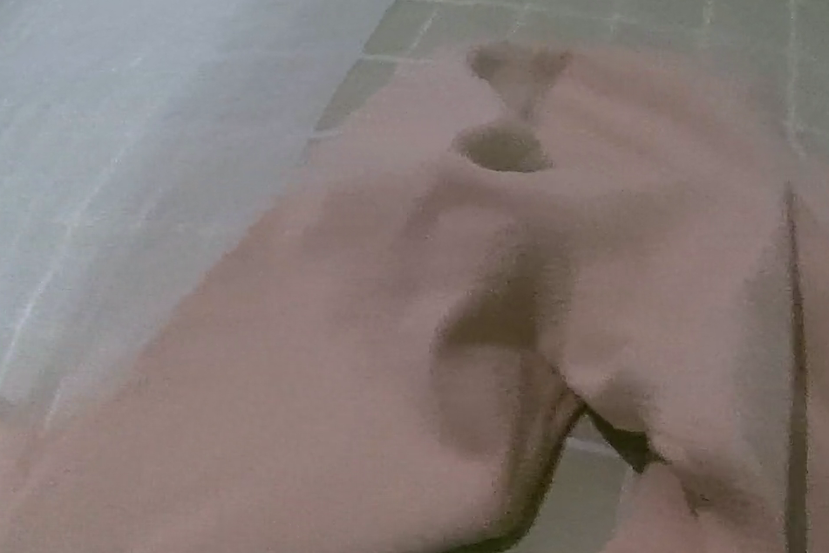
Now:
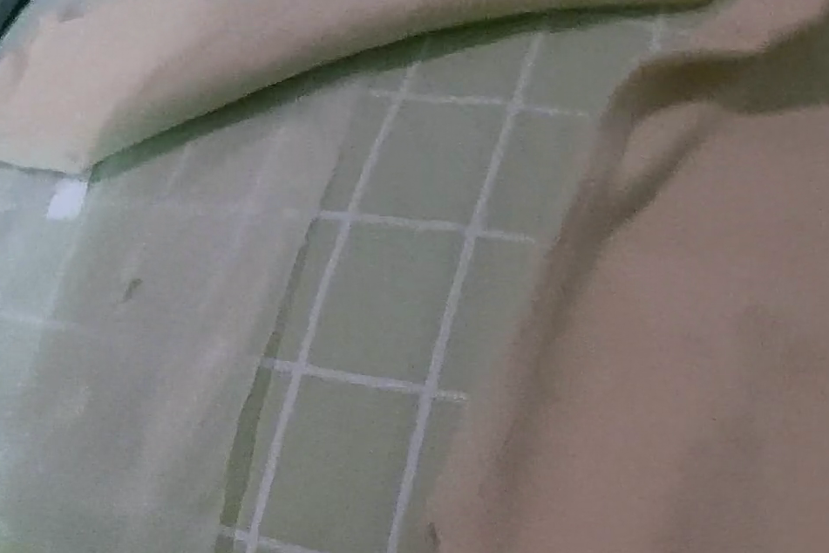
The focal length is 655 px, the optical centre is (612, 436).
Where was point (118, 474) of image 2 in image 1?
out of view
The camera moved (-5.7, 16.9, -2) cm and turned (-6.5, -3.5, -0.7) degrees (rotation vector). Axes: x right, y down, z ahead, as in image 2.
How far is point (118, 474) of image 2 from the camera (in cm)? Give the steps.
Same point in image 1: out of view, so can't triangulate
Depth ~ 15.2 cm
